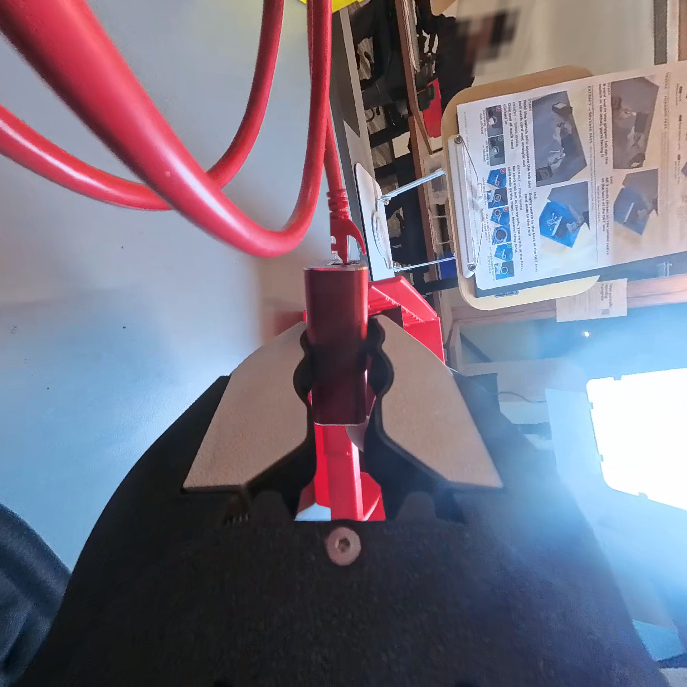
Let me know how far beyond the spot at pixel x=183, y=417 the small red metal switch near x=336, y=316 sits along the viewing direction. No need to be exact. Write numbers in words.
Three centimetres.

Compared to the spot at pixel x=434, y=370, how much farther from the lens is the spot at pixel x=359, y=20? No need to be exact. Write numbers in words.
One hundred sixty-six centimetres.

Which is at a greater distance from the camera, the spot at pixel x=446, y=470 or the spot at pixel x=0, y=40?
The spot at pixel x=0, y=40.

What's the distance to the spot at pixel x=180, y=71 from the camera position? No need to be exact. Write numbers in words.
Nineteen centimetres.

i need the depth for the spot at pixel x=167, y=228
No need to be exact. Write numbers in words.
Seventeen centimetres.

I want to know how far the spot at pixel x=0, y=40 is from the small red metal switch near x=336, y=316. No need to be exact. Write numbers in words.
Seventeen centimetres.

